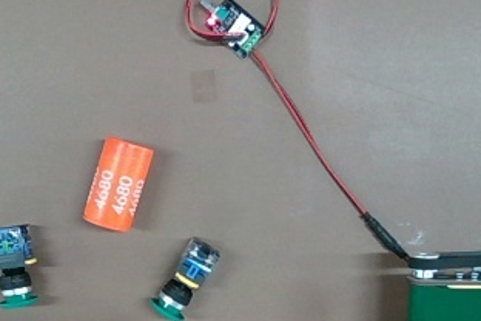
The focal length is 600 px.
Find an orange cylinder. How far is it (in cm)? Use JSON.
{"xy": [124, 164], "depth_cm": 54.4}
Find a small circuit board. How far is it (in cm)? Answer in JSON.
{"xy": [230, 19], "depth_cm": 55.8}
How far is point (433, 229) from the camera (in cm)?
59.8
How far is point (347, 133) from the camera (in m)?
0.584
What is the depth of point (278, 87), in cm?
57.5
